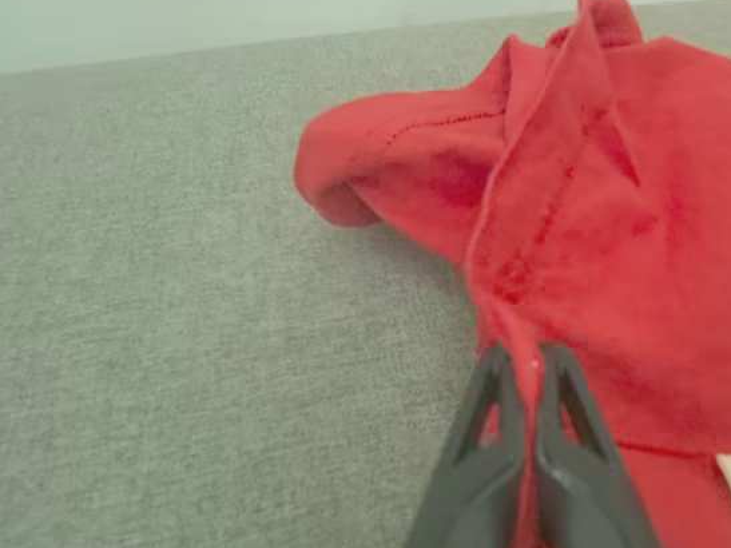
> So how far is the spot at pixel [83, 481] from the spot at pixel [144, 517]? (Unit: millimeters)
roughly 17 millimeters
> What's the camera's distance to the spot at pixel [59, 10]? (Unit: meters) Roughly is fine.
roughly 0.48 meters
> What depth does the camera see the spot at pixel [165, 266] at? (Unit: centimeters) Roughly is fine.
roughly 19 centimeters
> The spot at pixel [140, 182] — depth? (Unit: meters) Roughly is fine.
roughly 0.22 meters
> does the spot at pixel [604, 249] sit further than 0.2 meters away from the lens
no
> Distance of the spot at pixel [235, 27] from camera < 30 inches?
yes
